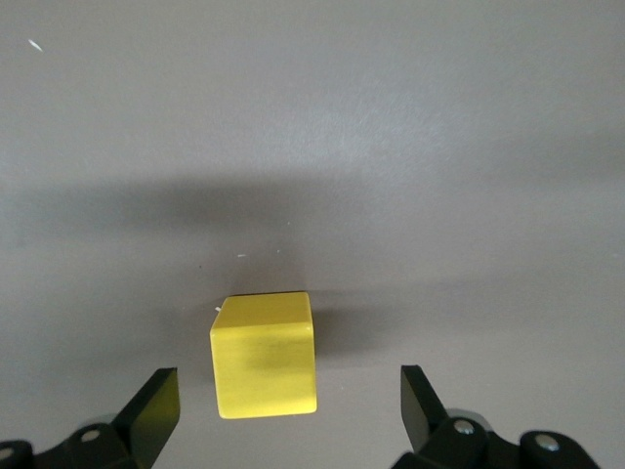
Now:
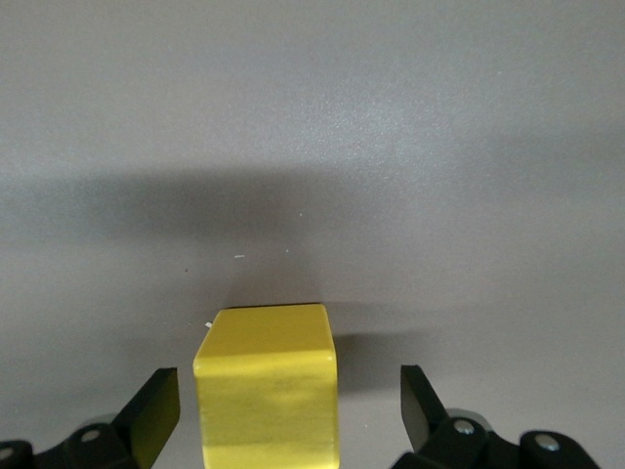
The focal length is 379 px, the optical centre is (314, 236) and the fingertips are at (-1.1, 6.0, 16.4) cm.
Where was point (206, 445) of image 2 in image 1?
[219, 392]
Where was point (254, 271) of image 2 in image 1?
[252, 266]
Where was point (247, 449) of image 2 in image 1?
[249, 395]
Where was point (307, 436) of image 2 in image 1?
[292, 385]
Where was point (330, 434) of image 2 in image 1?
[310, 384]
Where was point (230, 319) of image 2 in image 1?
[235, 304]
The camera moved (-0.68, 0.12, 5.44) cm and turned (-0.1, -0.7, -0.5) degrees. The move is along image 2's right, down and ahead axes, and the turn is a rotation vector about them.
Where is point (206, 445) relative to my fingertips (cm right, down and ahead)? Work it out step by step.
Match in image 1: (219, 392)
Lens distortion: small
Corrected for the turn = (219, 392) rotated by (0.1, 0.7, 0.5) degrees = (223, 390)
Disparity in y = 390 − 445 = -55 px
Pixels from centre = 390 − 236 = 154 px
Depth = (focal length × move down − pixels from centre × move ahead) ÷ disparity = (379 × 0.12 − 154 × 5.44) ÷ (-55) = (45.48 − 837.76) ÷ (-55) = -792.28 ÷ (-55) = 14.4 cm
Right of the camera = (x − centre x) × depth ÷ focal length = (206 − 314) × 14.4 ÷ 379 = -4.1 cm
Down from the camera = (y − centre y) × depth ÷ focal length = (445 − 236) × 14.4 ÷ 379 = 7.9 cm
Offset = (right, down, depth) − fingertips = (-4.1, 7.9, 14.4) − (-1.1, 6.0, 16.4) = (-3.0, 1.9, -2.0) cm
Between the fingers? maybe
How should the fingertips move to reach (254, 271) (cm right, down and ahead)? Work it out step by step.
Match in image 1: (252, 266)
Lens distortion: small
Corrected for the turn = (252, 266) rotated by (0.1, 0.7, 0.5) degrees = (256, 265)
Disparity in y = 265 − 271 = -6 px, too small to triangulate
Estimated depth ≈ 17.8 cm
Right of the camera = (x − centre x) × depth ÷ focal length = (254 − 314) × 17.8 ÷ 379 = -2.8 cm
Down from the camera = (y − centre y) × depth ÷ focal length = (271 − 236) × 17.8 ÷ 379 = 1.6 cm
Offset = (right, down, depth) − fingertips = (-2.8, 1.6, 17.8) − (-1.1, 6.0, 16.4) = (-1.7, -4.4, 1.4) cm
Between the fingers? no
